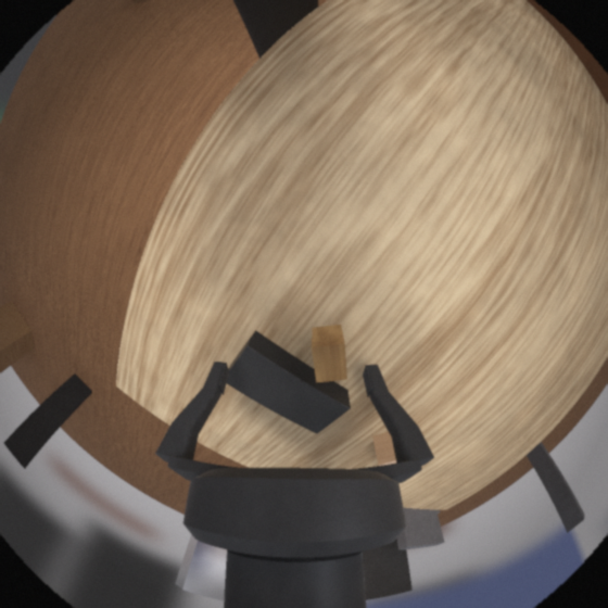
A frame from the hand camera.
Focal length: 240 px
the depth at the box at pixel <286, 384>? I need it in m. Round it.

It's 0.15 meters away.

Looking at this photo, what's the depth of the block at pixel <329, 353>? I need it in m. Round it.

0.14 meters, roughly.

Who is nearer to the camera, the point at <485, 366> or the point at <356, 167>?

That's the point at <356, 167>.

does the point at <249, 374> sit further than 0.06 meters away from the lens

yep

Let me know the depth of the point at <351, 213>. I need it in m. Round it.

0.13 meters or so.

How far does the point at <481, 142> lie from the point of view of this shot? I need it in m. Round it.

Estimated at 0.11 meters.

